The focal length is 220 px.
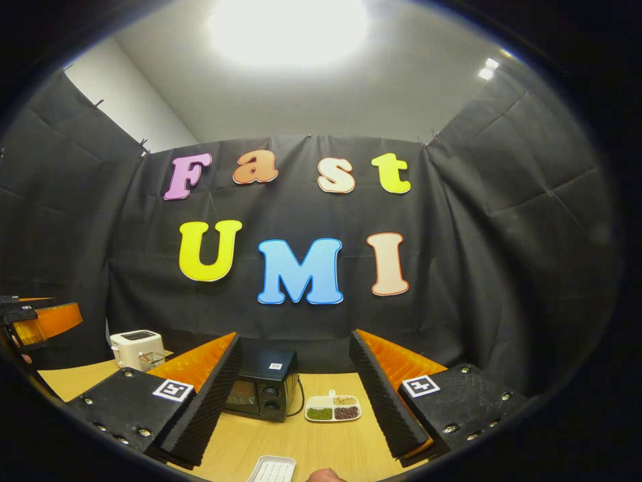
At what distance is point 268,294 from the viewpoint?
0.86m

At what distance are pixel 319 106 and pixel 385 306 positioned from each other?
246.9cm

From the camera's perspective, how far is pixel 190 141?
2190mm

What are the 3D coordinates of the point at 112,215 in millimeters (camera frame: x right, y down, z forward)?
(-1227, -190, 808)

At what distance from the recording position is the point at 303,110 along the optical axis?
2147 mm

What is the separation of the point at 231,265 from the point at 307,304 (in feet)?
1.28

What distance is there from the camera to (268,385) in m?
0.37

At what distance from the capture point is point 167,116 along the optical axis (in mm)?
1669

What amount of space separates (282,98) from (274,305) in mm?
2456

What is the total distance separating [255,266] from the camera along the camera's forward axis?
0.90 meters

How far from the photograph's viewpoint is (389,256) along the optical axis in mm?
944

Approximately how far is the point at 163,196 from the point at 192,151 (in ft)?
1.32

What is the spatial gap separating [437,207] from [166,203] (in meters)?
1.50

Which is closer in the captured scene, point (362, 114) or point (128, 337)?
point (128, 337)

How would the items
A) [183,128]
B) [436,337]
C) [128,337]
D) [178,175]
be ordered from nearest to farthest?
[128,337], [436,337], [178,175], [183,128]

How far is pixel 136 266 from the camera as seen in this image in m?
0.80

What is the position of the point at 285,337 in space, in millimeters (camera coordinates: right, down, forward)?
(-137, 449, 795)

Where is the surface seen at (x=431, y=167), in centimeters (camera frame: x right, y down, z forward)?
(72.3, -53.0, 117.0)

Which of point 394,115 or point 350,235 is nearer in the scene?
point 350,235

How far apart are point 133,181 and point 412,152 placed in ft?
6.18

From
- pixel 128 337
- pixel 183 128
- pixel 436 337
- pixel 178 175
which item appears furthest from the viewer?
pixel 183 128

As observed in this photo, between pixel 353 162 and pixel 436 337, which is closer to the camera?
pixel 436 337

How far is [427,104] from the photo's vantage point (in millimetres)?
1842
